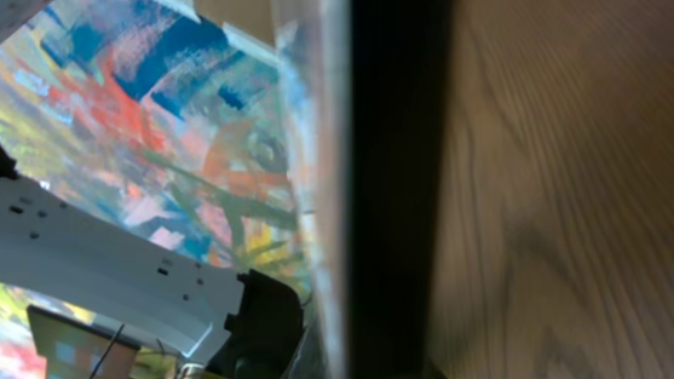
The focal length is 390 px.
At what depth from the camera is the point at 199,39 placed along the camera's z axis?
30.32 inches

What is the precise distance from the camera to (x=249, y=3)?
708 millimetres

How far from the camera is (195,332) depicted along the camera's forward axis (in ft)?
1.03

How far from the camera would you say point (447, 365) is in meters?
0.32

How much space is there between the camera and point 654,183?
0.23m

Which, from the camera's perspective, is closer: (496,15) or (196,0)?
(496,15)

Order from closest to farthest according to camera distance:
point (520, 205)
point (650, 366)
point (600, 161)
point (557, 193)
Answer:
point (650, 366) → point (600, 161) → point (557, 193) → point (520, 205)

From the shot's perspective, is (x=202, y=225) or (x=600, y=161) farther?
(x=202, y=225)

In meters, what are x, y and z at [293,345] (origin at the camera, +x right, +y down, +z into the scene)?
(-0.038, 0.137, 0.350)

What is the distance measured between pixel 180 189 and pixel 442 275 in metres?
0.88

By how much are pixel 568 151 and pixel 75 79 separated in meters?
0.97

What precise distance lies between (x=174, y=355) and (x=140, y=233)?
3.412 ft

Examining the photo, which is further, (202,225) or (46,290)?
(202,225)

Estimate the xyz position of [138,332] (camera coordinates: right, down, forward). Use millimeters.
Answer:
(-150, 108, 301)

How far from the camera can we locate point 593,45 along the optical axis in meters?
0.32

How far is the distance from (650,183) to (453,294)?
175mm

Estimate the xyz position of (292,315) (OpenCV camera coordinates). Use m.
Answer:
(-0.040, 0.113, 0.357)

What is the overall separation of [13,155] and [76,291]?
103.9 cm

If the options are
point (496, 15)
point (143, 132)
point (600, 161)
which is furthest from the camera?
point (143, 132)

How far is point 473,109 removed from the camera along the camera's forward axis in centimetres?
44.8

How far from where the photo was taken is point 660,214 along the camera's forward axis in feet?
0.71

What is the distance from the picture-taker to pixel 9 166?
0.30 metres

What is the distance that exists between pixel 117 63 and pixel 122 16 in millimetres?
111
